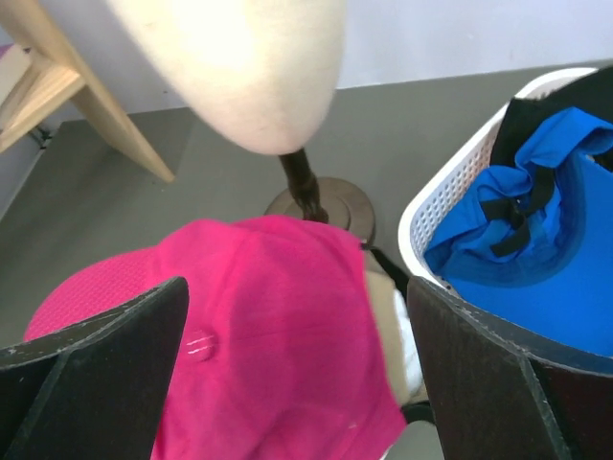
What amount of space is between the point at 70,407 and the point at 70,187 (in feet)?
2.41

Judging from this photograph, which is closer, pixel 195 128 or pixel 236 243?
pixel 236 243

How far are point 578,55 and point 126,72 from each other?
75.3 cm

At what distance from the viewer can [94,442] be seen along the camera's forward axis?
82 millimetres

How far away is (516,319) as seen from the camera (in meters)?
0.36

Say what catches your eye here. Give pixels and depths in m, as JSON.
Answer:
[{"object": "blue hat", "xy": [536, 260], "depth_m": 0.375}, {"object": "magenta cap", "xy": [269, 335], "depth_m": 0.185}]

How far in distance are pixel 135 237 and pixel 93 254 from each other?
0.236ft

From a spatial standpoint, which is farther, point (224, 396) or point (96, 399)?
point (224, 396)

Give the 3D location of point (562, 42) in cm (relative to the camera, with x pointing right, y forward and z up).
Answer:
(38.3, 55.5, 28.5)

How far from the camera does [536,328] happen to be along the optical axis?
1.144 ft

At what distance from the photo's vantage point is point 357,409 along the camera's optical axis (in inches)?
7.71

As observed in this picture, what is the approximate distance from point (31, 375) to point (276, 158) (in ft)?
1.84

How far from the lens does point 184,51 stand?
19.6cm

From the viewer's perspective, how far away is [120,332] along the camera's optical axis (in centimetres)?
9.3

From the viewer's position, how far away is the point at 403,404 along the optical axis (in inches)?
9.18

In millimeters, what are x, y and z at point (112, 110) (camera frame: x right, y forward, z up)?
(-261, 500, 165)

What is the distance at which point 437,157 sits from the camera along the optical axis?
0.54 m

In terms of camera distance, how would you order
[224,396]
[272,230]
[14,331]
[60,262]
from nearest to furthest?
[224,396]
[272,230]
[14,331]
[60,262]
